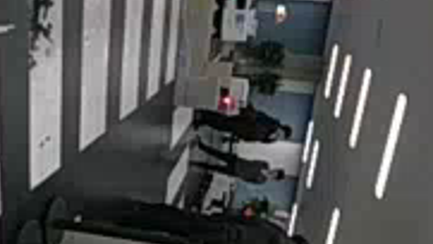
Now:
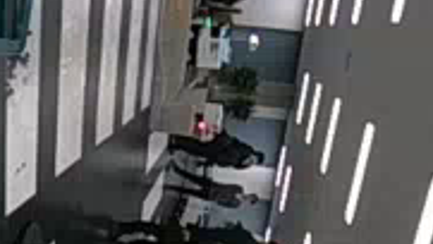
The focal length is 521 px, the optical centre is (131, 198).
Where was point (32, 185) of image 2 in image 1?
[56, 158]
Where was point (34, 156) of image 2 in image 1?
[58, 129]
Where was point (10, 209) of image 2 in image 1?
[35, 183]
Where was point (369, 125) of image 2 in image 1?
[401, 96]
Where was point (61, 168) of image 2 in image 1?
[85, 142]
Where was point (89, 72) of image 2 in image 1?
[112, 45]
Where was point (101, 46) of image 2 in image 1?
[124, 18]
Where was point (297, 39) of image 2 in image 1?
[326, 10]
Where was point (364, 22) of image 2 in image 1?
out of view
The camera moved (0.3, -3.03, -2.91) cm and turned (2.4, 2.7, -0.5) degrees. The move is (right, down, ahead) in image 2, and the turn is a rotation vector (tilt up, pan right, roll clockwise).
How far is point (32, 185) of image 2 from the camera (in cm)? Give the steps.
In image 1: (56, 158)
Lens distortion: small
Without the rotation = (56, 158) rotated by (-2.4, -2.7, 0.5) degrees = (31, 179)
Shift in y = 179 − 185 = -6 px, too small to triangulate
Estimated depth ≈ 302.5 cm
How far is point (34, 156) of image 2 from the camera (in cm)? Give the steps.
In image 1: (58, 129)
Lens distortion: small
Without the rotation = (58, 129) rotated by (-2.4, -2.7, 0.5) degrees = (34, 150)
Shift in y = 150 − 156 = -6 px, too small to triangulate
Estimated depth ≈ 298.1 cm
